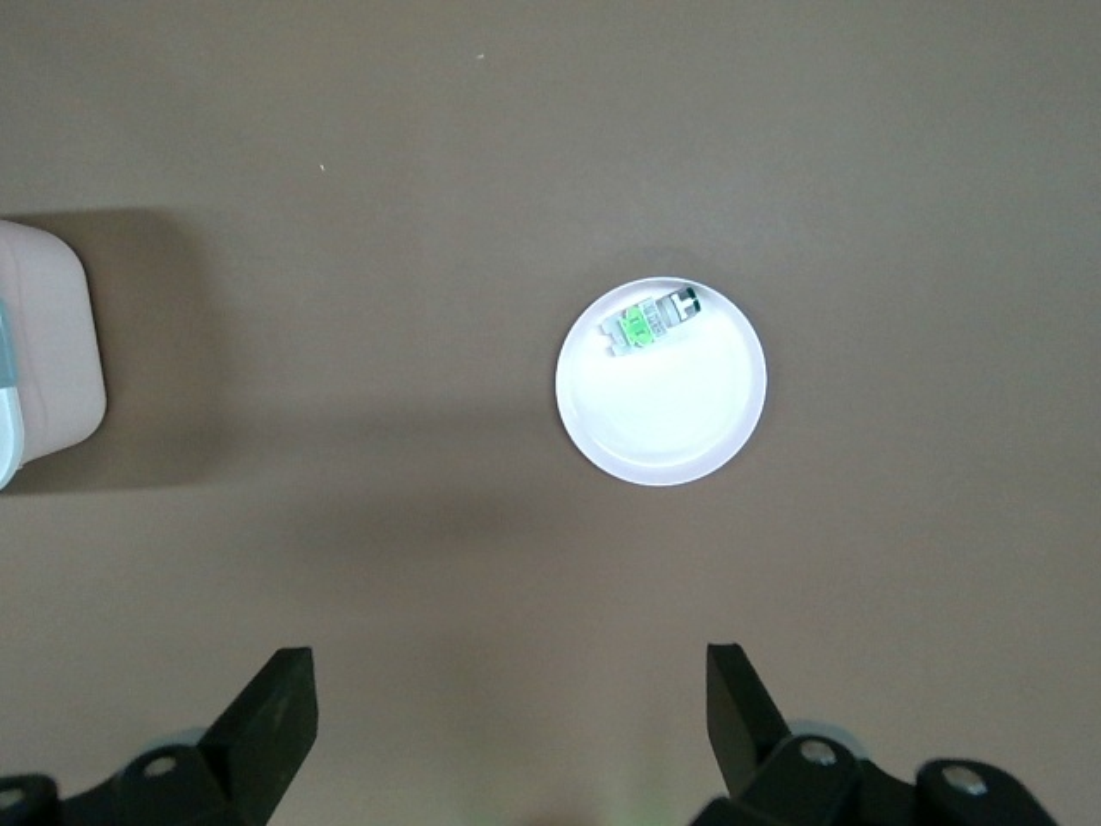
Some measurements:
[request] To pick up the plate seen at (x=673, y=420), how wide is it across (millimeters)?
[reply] approx. 185 millimeters
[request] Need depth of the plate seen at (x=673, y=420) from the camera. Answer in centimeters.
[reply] approx. 60.3 centimeters
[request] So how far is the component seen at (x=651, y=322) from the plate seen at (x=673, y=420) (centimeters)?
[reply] approx. 9.5 centimeters
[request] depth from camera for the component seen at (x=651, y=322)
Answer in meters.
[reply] approx. 0.564 meters
